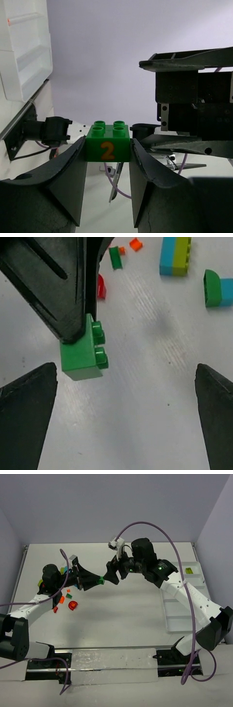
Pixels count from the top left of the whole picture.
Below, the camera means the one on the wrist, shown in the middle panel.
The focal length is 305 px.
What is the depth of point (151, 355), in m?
0.447
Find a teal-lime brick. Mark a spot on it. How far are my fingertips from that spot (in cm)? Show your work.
Where the fingertips would meet: at (124, 370), depth ≈ 14.9 cm
Teal-lime brick: at (176, 251), depth ≈ 45.3 cm
Forward = object depth − fingertip depth = 45.3 − 14.9 = 30.4 cm
Right of the fingertips ≈ 6.7 cm
Down from the fingertips ≈ -14.0 cm
Straight-line distance = √(forward² + right² + down²) = √(30.4² + 6.7² + (-14.0)²) = 34.1 cm
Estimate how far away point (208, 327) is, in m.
0.449
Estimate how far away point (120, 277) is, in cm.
48.5
